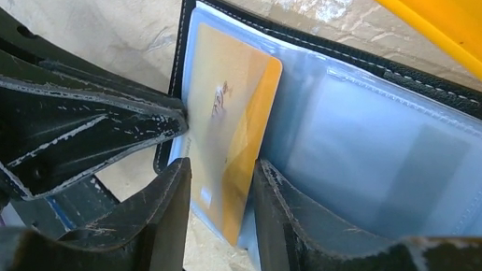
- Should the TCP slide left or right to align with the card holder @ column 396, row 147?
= right
